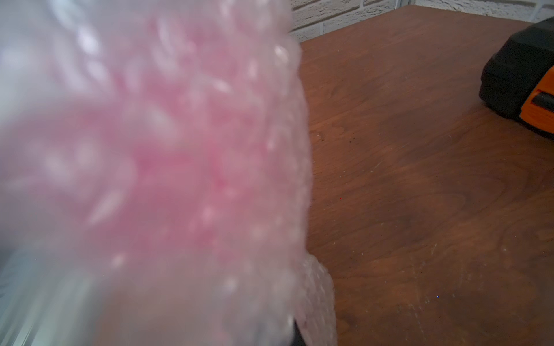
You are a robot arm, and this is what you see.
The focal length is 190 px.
Input: What's the distance to pixel (336, 113) from the camera position in centimeters?
Output: The estimated depth of pixel (336, 113) from the camera is 26.7 centimeters.
Input: depth of pixel (321, 156)
Report lengths in centimeters.
Output: The camera is separated from pixel (321, 156) by 22.5 centimeters.
Input: What's the as-the-crow-flies distance from pixel (336, 113) to pixel (321, 156) in centimeters?
Output: The estimated distance from pixel (321, 156) to pixel (336, 113) is 7.9 centimeters.
Input: What depth does the camera see pixel (402, 150) at in centimeters?
Output: From the look of it, pixel (402, 150) is 20.3 centimeters from the camera.
Input: What's the depth to pixel (273, 265) in centimeters?
Output: Pixel (273, 265) appears at a camera distance of 6.1 centimeters.
Input: does pixel (443, 80) sit closer to the lens than pixel (419, 127) does
Return a boolean.
Output: false
Input: distance from pixel (419, 127) to pixel (273, 265) in centimeters?
Output: The direct distance between pixel (419, 127) and pixel (273, 265) works out to 24.2 centimeters.
Input: Please estimate how far pixel (416, 31) lies from pixel (443, 80). Report lengths in centimeters.
Output: The direct distance between pixel (416, 31) and pixel (443, 80) works out to 17.9 centimeters.
